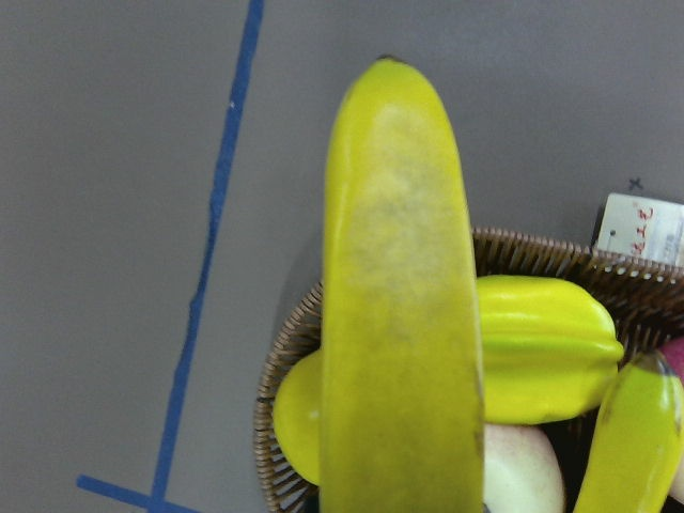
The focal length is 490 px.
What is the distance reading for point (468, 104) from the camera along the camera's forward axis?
289mm

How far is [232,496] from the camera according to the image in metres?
0.330

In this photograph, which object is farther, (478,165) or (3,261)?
(3,261)

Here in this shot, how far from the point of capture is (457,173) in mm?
140

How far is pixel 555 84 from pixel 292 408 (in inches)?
9.08

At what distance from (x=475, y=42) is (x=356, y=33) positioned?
0.227 feet

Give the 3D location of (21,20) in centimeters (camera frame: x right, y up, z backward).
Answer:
(-20.8, 15.1, -31.7)

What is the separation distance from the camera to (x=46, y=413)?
0.342m

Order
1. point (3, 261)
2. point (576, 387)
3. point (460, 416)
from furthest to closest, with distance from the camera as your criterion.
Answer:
point (3, 261) → point (576, 387) → point (460, 416)

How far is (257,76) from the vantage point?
0.991 ft

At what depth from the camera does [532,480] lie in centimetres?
22.0

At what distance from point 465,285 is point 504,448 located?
0.135 m

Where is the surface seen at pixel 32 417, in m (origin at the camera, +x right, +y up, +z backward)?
(-0.217, -0.113, -0.343)

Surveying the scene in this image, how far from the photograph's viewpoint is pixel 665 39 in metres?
0.273

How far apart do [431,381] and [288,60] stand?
240 mm

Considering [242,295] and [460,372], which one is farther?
[242,295]

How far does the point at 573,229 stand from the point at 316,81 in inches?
6.88

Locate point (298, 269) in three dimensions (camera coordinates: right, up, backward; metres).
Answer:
(-0.028, -0.009, -0.310)

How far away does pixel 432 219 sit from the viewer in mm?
128

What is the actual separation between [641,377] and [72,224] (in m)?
0.334

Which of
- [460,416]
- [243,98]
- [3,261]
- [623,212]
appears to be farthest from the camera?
[3,261]

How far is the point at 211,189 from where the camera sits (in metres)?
0.312

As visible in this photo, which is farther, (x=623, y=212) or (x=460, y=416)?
(x=623, y=212)
